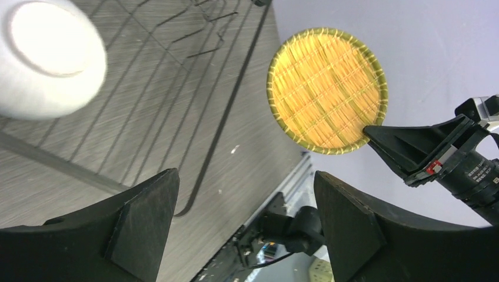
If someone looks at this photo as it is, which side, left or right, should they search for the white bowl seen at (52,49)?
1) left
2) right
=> 1
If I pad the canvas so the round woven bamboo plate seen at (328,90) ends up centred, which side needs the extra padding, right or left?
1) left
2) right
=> 2
